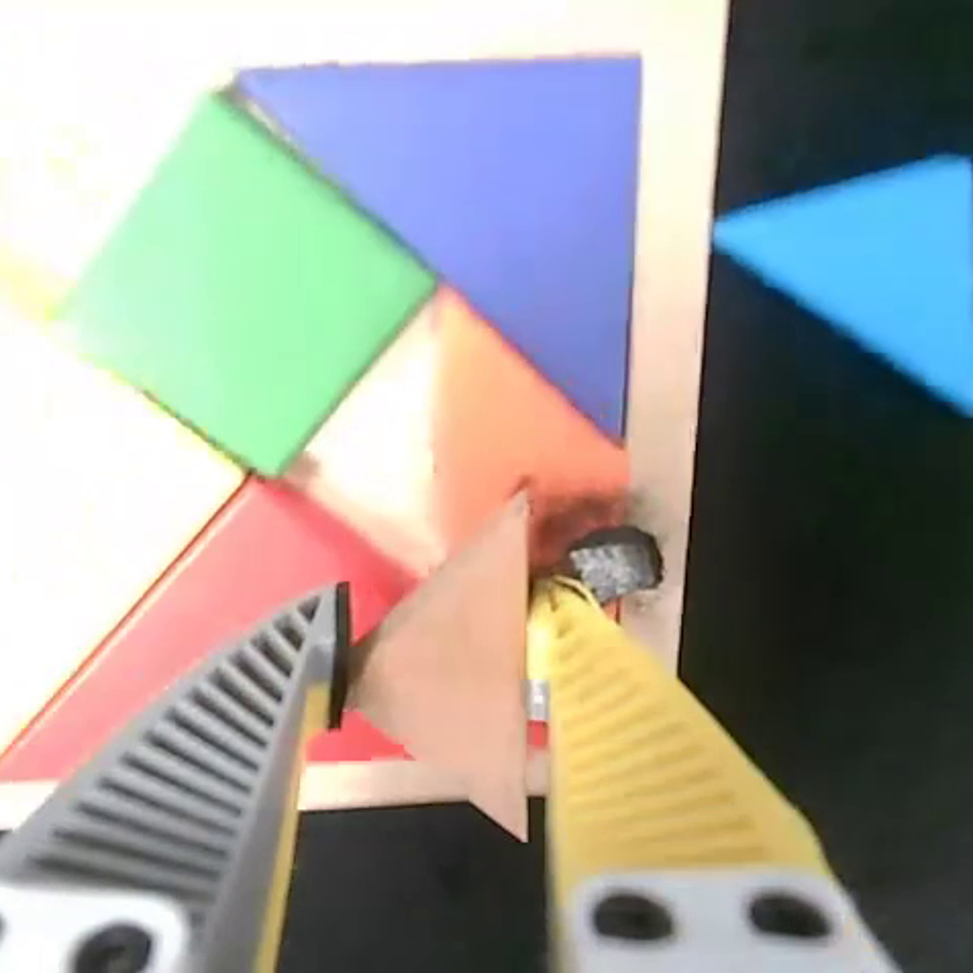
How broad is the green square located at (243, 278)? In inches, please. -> 1.4 in
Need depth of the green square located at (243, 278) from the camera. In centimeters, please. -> 11.9 cm
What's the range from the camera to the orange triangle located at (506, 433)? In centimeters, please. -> 12.6 cm
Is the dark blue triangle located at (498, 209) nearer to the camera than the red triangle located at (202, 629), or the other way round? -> the dark blue triangle
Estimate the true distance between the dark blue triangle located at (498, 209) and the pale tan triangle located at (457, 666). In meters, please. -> 0.055 m
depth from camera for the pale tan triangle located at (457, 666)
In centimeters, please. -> 10.8 cm
